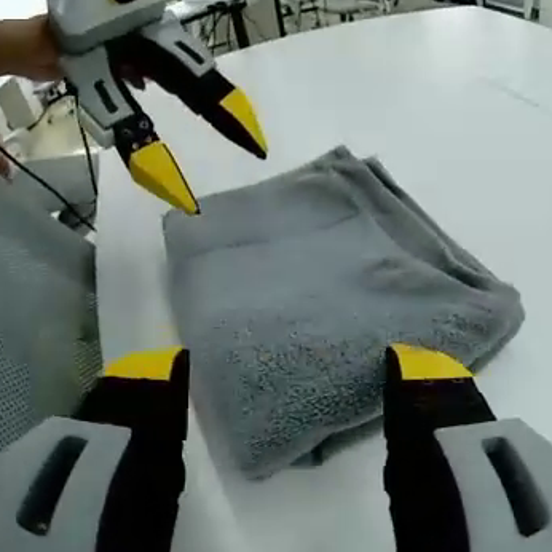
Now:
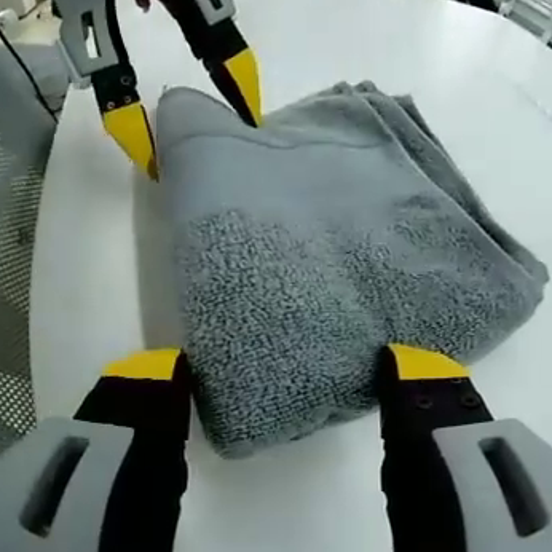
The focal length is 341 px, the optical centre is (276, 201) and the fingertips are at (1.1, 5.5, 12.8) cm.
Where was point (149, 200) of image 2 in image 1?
[173, 305]
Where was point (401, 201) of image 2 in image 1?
[369, 267]
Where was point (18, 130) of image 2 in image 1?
[60, 259]
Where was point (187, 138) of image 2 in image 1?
[187, 257]
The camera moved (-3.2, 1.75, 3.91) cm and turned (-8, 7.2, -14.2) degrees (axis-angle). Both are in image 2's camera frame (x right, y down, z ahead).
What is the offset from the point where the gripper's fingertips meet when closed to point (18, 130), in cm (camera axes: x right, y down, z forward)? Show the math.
In image 1: (60, 259)
Lens distortion: too large to triangulate
Depth by eye ≈ 20.0 cm
Right of the camera ≈ -19.7 cm
Down from the camera ≈ -5.5 cm
From the fingertips = (right, down, depth) - fingertips = (-19.7, -5.5, 20.0) - (1.1, 5.5, 12.8) = (-20.8, -11.0, 7.2) cm
Between the fingers? no
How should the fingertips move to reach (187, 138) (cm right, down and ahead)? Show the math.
In image 1: (187, 257)
Lens distortion: too large to triangulate
Depth by eye ≈ 16.7 cm
Right of the camera ≈ -4.5 cm
Down from the camera ≈ -3.2 cm
From the fingertips = (right, down, depth) - fingertips = (-4.5, -3.2, 16.7) - (1.1, 5.5, 12.8) = (-5.6, -8.7, 3.9) cm
Between the fingers? no
